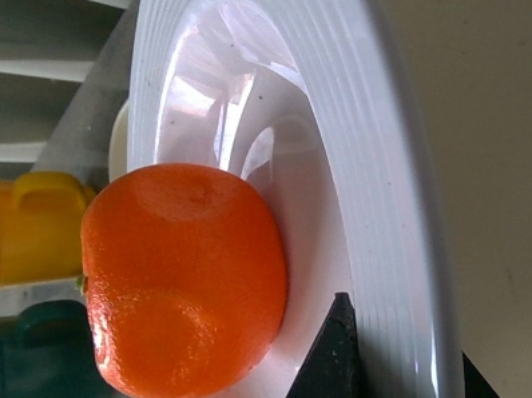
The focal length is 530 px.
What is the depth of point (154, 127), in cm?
19.8
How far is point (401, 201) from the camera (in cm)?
6.3
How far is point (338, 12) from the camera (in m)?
0.072
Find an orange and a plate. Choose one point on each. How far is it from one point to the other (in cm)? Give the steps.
Orange: at (183, 263), depth ~ 14.2 cm
Plate: at (270, 79), depth ~ 15.9 cm
Offset across the image ~ 5.7 cm
Depth offset = 15.9 - 14.2 = 1.7 cm
Distance = sqrt(offset across the image**2 + depth offset**2) = sqrt(5.7**2 + 1.7**2) = 5.9 cm
